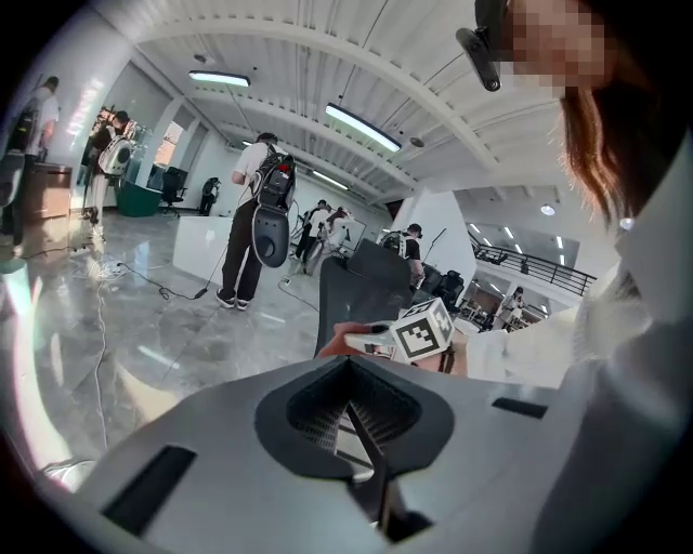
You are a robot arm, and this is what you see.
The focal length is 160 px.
Q: In terms of depth, which comes first from the camera: pixel (276, 363) or pixel (293, 253)?
A: Pixel (276, 363).
Q: Along the viewing direction, how far away is pixel (432, 364)? Give it in cm.
A: 24 cm.
Q: Please give distance of pixel (420, 196) from pixel (445, 294). Give it in cm.
A: 223 cm.
Q: Seen from the camera, which is farther off, pixel (395, 136) or pixel (445, 294)?
A: Pixel (445, 294).
